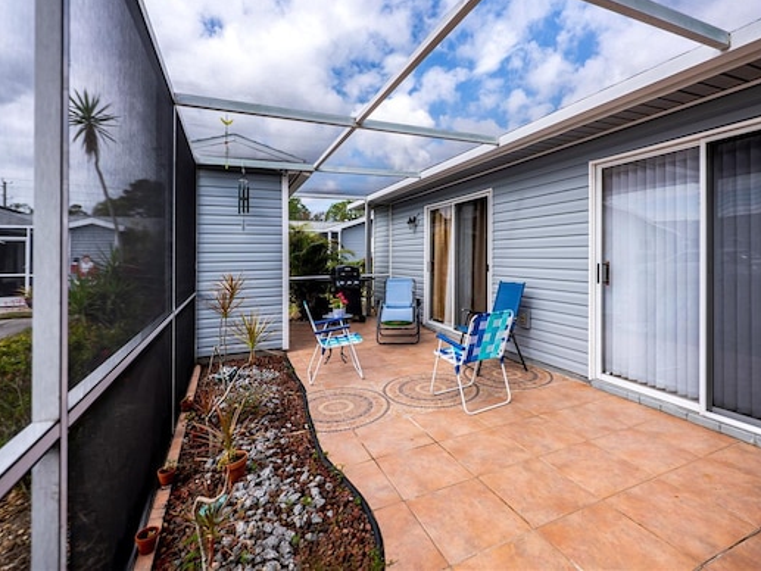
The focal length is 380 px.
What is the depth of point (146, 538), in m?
1.78
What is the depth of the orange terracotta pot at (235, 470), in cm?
231.4
